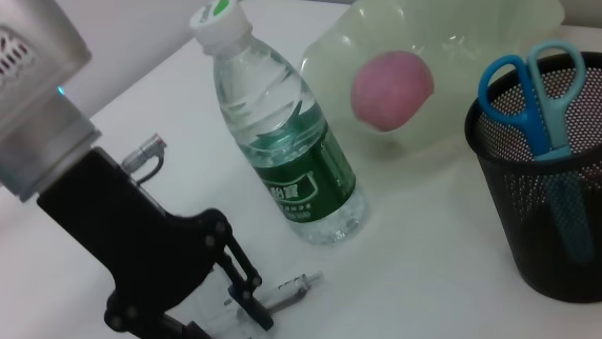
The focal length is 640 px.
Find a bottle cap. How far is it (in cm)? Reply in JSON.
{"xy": [219, 22], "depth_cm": 36.1}
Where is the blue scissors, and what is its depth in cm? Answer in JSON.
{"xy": [549, 143], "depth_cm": 32.9}
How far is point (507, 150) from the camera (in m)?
0.337
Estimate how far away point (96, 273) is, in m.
0.562
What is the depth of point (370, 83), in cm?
48.7
